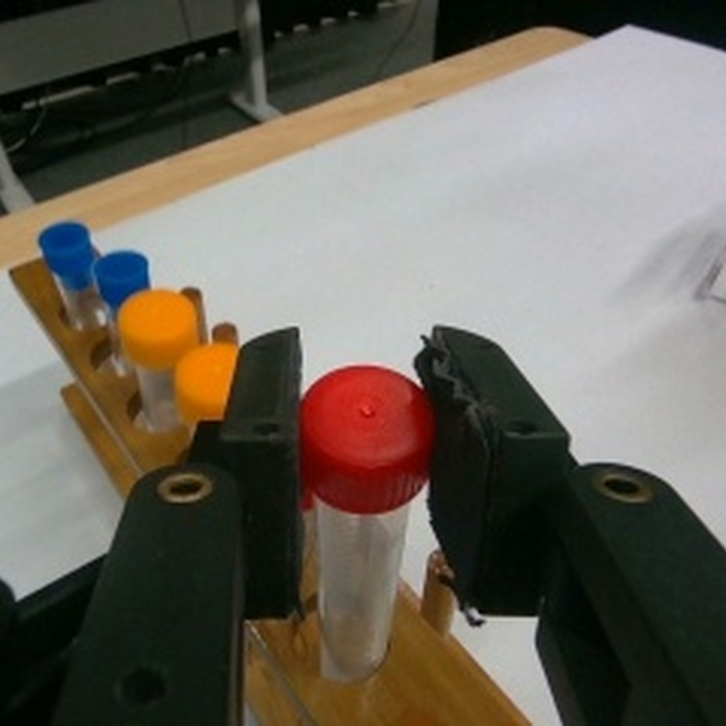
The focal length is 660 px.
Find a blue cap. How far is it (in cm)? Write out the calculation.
Position in the image: (65, 237)
Opposite edges: (60, 222), (77, 290)
Size in pixels = √((77 − 60)² + (290 − 222)²) = 70 px
Actual size ≈ 2.3 cm
Distance from the camera = focal length × actual size ÷ size in pixels = 660 × 2.3 ÷ 70 = 21.7 cm
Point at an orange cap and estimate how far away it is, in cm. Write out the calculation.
Position in the image: (158, 313)
Opposite edges: (119, 329), (195, 329)
Size in pixels = 195 − 119 = 76 px
Actual size ≈ 2.0 cm
Distance from the camera = focal length × actual size ÷ size in pixels = 660 × 2.0 ÷ 76 = 17.4 cm
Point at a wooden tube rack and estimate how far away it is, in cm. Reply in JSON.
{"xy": [428, 688], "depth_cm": 14.5}
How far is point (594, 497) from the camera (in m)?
0.07
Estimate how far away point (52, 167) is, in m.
1.80
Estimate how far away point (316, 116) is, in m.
0.59
